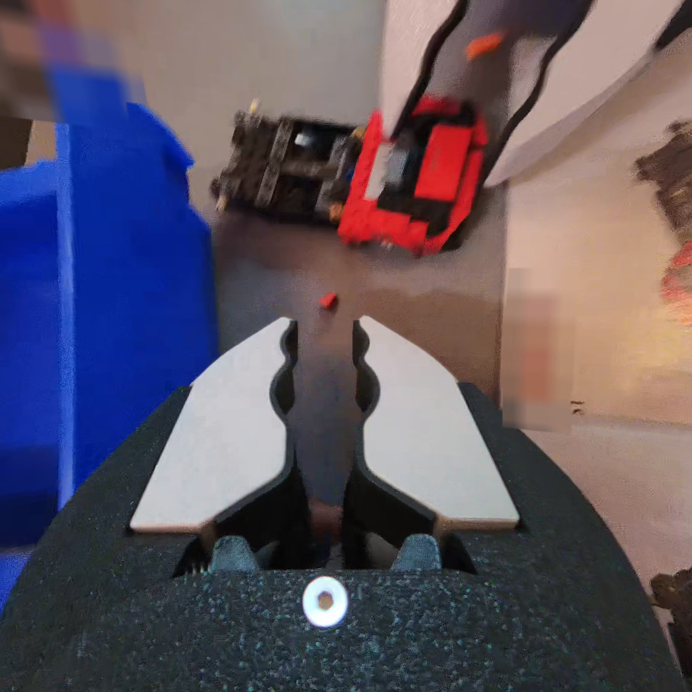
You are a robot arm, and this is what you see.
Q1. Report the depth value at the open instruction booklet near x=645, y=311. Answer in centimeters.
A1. 16.4

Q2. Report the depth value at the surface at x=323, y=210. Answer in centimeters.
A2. 18.2

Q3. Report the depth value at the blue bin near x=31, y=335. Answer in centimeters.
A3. 19.9

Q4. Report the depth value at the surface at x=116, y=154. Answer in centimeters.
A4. 11.0

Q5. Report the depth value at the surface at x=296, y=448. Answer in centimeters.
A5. 17.7

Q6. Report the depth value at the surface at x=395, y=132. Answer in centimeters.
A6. 14.8

